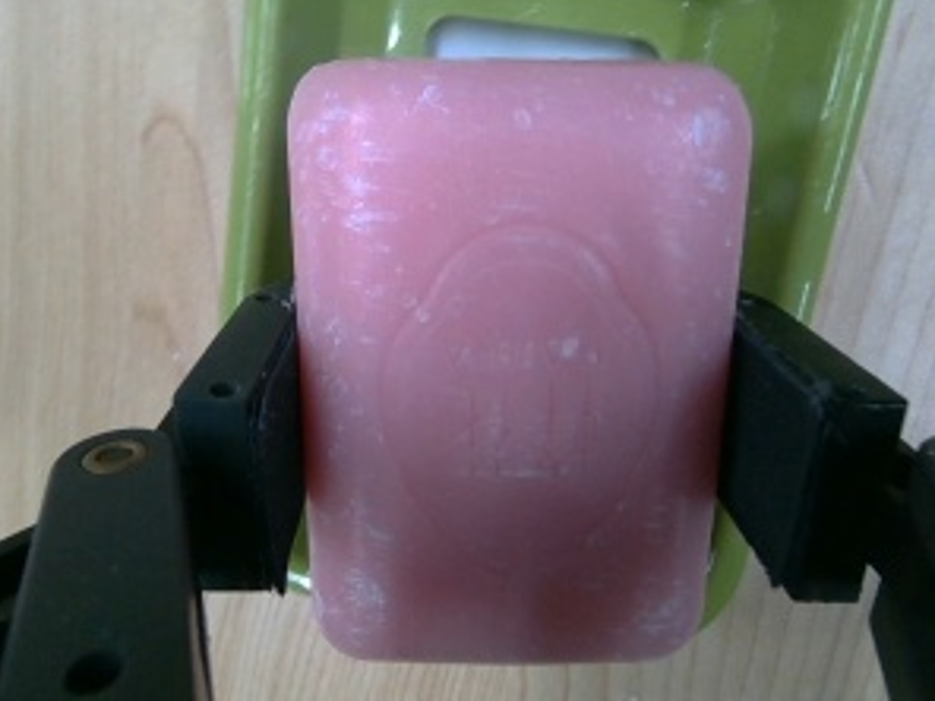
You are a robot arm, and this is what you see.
Do you know how wide the pink soap bar is?
Answer: 5.0 centimetres
i need the depth for the pink soap bar
Answer: 7.2 centimetres
Give the true size of the pink soap bar along its longest axis.
Answer: 7.2 centimetres
